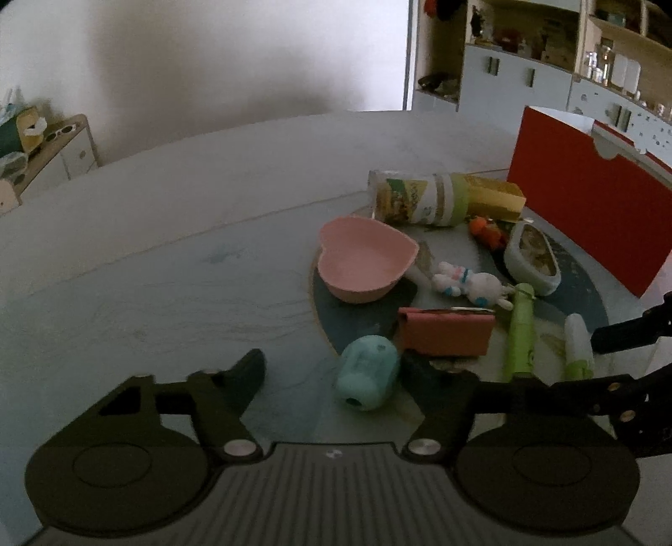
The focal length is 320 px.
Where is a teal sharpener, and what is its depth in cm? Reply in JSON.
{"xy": [366, 377], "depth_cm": 12.7}
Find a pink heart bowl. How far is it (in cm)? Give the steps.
Location: (365, 263)
Edges: (319, 240), (399, 280)
Size in pixels = sqrt((399 - 319)^2 + (280 - 240)^2) = 89 px
Real size: about 5.8 cm
Distance = focal length * real size / size in pixels = 320 * 5.8 / 89 = 20.9 cm
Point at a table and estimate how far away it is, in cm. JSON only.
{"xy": [167, 273], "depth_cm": 20.7}
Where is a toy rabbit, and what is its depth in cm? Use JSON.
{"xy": [470, 283], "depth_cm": 18.4}
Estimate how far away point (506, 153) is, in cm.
39.3
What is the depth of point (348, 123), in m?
0.454
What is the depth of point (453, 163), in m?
0.345
